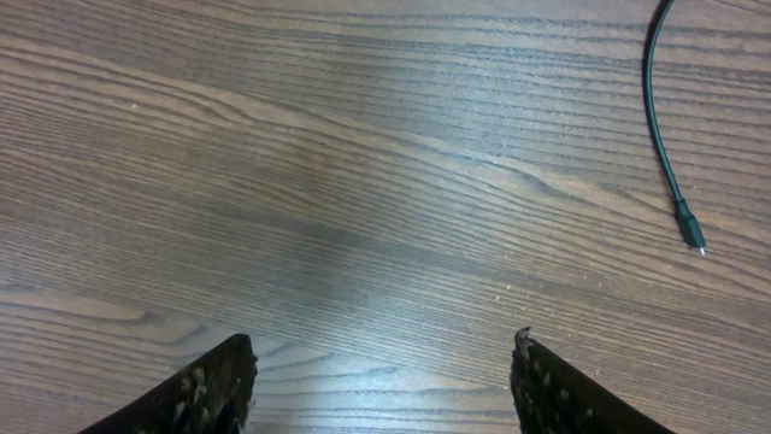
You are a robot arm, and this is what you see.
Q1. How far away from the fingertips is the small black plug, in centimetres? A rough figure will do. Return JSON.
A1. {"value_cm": 26}

